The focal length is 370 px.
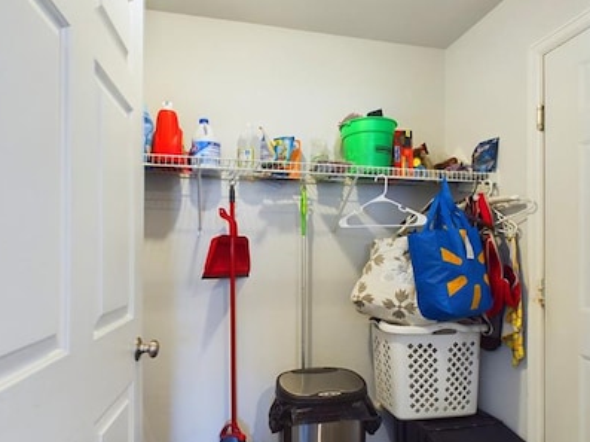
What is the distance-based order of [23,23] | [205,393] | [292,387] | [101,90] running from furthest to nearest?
[205,393], [292,387], [101,90], [23,23]

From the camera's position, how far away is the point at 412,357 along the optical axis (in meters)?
1.62

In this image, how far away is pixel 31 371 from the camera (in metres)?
0.53

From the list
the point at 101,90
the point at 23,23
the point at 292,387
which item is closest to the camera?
the point at 23,23

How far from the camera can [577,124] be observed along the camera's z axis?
1.48m

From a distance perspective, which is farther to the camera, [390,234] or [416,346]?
[390,234]

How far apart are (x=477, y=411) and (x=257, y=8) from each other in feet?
7.38

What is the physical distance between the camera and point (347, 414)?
4.76ft

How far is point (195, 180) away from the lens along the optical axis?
73.2 inches

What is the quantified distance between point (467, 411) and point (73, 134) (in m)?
1.86

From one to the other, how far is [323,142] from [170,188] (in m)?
0.84

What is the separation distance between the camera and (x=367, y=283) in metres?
1.67

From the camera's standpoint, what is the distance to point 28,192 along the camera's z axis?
56 centimetres

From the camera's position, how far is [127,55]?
107cm

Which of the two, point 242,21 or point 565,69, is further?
point 242,21

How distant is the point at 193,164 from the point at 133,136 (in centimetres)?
54

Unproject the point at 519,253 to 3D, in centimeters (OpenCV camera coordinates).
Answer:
(99, 15, 165)

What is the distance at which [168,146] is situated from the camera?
1.65 meters

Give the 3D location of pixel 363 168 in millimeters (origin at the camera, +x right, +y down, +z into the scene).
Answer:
(318, -229, 1775)

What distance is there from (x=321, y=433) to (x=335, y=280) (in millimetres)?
788

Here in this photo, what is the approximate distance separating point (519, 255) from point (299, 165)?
3.46ft

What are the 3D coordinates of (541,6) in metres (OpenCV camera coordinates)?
(1.03, -0.88, 1.67)

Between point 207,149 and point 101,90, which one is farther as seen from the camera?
point 207,149
